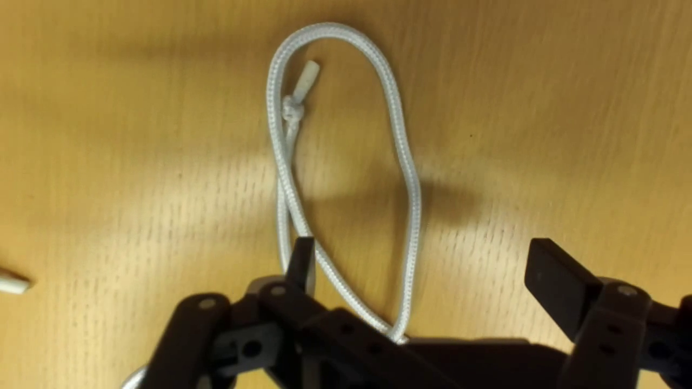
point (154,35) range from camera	0.18 m
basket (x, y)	Not visible
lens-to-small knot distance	0.18 m
